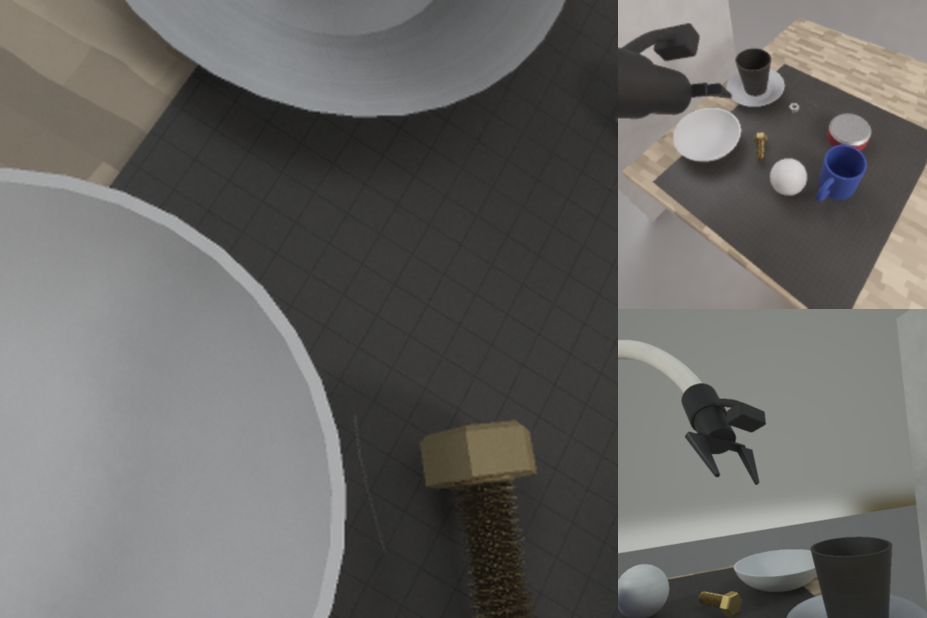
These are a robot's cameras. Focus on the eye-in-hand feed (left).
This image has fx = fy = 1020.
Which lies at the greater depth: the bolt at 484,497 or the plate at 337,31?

the plate

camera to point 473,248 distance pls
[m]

0.274 meters

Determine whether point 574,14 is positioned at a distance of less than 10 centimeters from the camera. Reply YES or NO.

NO

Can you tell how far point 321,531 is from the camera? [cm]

21.2 centimeters

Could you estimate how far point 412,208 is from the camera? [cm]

27.3 centimeters

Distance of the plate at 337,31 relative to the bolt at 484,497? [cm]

13.1 centimeters

